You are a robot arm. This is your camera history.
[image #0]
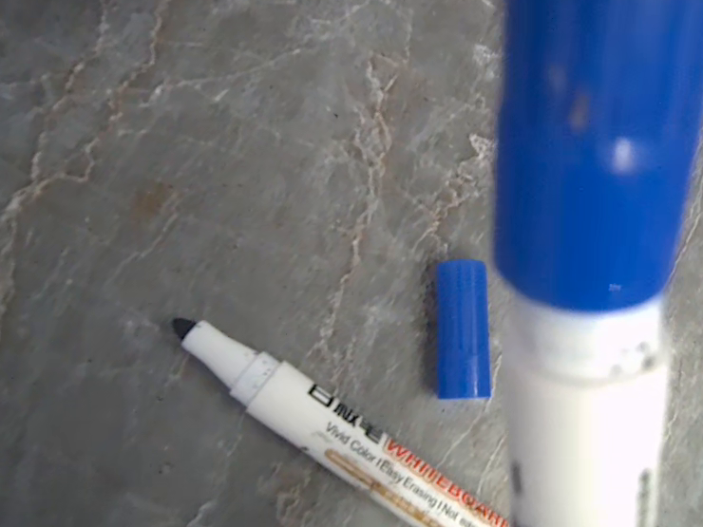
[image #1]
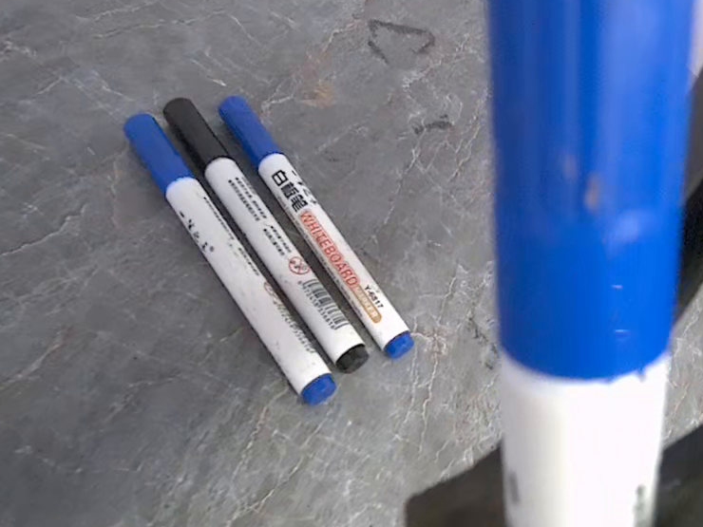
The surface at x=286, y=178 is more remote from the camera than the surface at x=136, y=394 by 0.053 meters.
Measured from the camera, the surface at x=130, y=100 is 0.336 meters away.
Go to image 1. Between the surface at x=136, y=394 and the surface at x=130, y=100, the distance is 0.134 meters.
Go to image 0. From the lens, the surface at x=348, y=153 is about 0.180 meters away.
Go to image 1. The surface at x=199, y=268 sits 0.297 meters from the camera.
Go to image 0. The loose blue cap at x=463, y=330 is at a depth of 0.163 meters.
